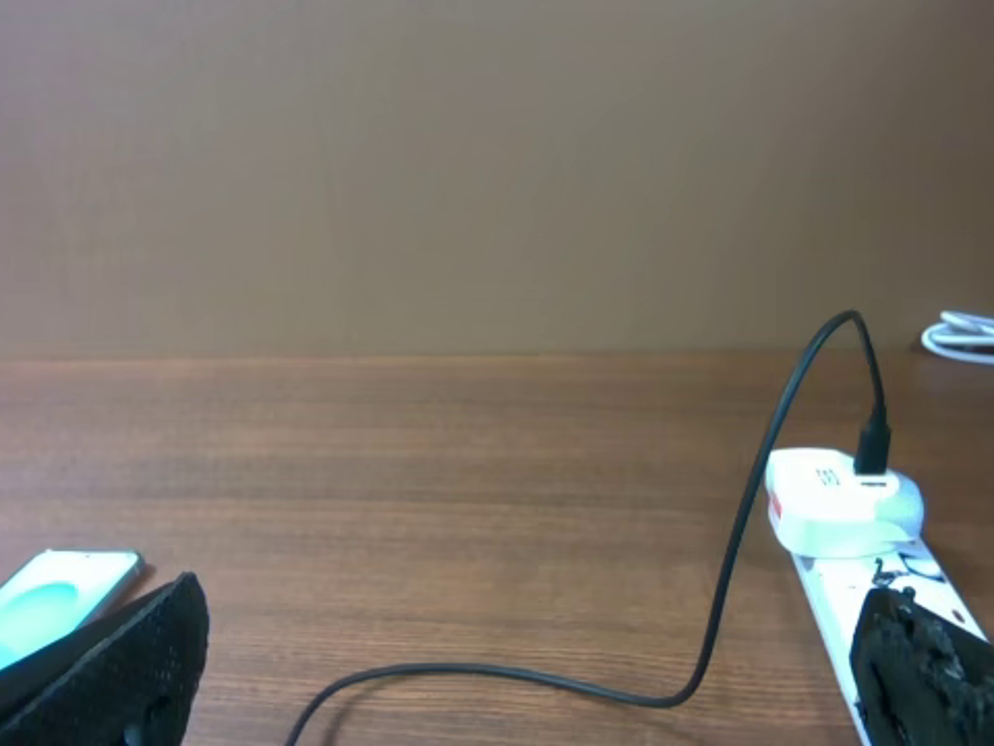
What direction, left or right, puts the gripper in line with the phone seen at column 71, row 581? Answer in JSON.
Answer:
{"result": "left"}
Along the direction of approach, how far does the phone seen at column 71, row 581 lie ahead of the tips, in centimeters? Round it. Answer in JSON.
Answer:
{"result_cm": 21}
